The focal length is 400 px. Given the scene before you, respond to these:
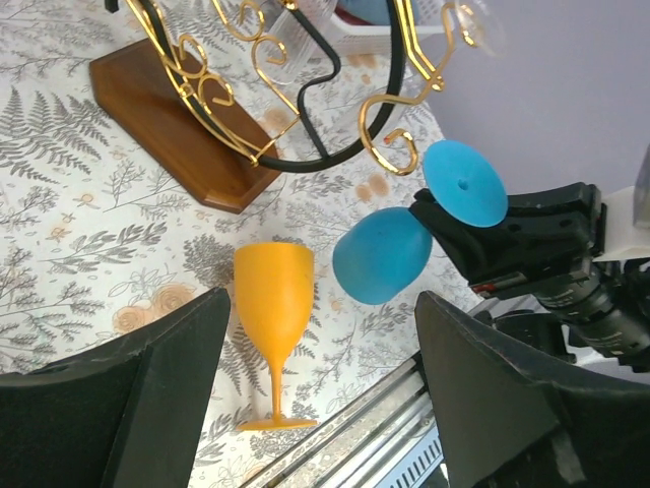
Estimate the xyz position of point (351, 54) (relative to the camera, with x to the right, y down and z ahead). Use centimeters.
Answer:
(4.3, -33.9, 68.3)

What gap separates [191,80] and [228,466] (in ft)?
1.359

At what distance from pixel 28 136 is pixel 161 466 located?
38.3cm

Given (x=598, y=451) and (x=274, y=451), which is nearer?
(x=598, y=451)

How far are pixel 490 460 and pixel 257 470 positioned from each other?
35.1 centimetres

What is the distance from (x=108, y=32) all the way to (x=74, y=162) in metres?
0.171

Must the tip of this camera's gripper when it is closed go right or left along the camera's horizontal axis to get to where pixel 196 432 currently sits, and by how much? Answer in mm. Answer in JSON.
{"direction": "left", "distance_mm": 36}

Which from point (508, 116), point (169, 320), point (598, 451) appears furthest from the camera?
point (508, 116)

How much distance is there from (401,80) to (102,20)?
0.357m

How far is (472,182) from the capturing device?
0.295 metres

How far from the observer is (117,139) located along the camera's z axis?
400mm

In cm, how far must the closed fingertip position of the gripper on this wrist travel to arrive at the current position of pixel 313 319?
32.3

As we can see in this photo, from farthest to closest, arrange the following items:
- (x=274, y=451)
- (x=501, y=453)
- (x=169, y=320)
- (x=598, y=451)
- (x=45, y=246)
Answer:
(x=274, y=451) → (x=45, y=246) → (x=169, y=320) → (x=501, y=453) → (x=598, y=451)

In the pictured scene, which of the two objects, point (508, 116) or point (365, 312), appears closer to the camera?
point (365, 312)

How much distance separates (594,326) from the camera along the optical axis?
305 millimetres

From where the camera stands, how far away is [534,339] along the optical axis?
0.467 metres

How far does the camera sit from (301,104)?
36.8cm

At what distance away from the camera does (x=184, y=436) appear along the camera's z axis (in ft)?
0.349

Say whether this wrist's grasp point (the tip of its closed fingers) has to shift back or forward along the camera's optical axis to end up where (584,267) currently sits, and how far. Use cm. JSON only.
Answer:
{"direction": "forward", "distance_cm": 10.5}

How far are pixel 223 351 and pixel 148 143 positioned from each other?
0.744 feet

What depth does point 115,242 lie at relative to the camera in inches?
14.49

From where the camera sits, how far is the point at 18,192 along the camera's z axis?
0.337 metres

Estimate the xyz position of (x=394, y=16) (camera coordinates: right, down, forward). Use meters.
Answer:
(0.046, -0.159, 0.268)

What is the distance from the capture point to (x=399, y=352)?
52.5 centimetres

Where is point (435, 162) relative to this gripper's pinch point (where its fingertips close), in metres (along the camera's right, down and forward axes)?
(0.082, -0.082, 0.136)

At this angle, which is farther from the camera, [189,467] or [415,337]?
[415,337]

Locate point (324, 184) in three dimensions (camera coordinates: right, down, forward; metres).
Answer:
(-0.004, -0.089, 0.546)
